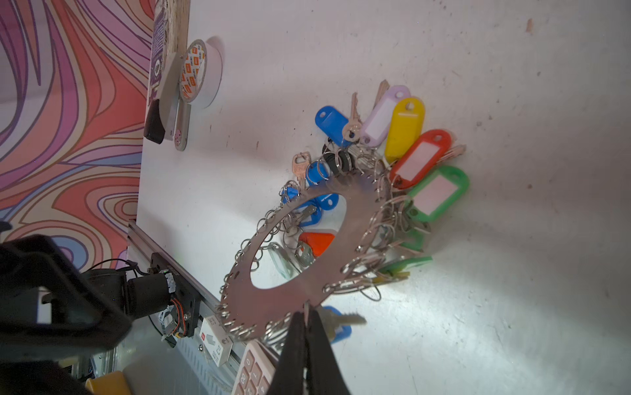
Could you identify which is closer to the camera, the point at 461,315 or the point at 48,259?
the point at 48,259

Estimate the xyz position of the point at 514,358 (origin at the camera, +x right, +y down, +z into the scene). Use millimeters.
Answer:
(125, 89, 129)

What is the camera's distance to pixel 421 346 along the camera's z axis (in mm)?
159

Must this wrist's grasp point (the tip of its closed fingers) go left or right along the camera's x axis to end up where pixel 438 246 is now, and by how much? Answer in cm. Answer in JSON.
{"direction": "right", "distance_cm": 9.7}

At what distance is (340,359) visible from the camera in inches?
7.84

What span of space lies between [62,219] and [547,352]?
78.5 centimetres

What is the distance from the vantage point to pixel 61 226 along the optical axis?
1.657ft

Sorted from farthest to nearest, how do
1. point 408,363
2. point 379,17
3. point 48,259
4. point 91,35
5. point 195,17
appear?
point 91,35 → point 195,17 → point 379,17 → point 408,363 → point 48,259

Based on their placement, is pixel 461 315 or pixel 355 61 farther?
pixel 355 61

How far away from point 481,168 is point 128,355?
79.0cm

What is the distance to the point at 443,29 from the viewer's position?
0.518ft

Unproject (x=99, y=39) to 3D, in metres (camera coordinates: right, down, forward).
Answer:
(-0.462, -0.336, 0.503)

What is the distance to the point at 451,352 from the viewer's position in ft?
0.488

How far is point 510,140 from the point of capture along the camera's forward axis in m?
0.134

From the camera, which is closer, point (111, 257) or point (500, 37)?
point (500, 37)

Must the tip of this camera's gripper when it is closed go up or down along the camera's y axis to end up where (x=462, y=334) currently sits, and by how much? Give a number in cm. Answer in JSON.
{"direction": "down", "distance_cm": 3.4}

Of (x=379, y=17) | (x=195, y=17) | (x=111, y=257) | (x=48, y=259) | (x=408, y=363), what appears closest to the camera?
(x=48, y=259)

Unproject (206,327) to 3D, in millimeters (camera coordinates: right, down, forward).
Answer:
(-134, 171, 310)

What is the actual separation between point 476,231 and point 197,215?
36.7cm

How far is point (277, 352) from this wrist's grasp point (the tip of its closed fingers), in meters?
0.183

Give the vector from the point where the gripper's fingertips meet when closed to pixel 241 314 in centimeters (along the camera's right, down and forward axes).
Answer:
(-3.5, 1.5, 3.7)

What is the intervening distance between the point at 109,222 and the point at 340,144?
655 mm

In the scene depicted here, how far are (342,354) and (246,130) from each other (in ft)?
0.853

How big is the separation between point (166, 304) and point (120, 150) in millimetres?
408

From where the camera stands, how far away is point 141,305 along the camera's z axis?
350 millimetres

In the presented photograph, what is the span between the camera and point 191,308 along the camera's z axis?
0.352 meters

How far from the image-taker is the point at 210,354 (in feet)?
0.990
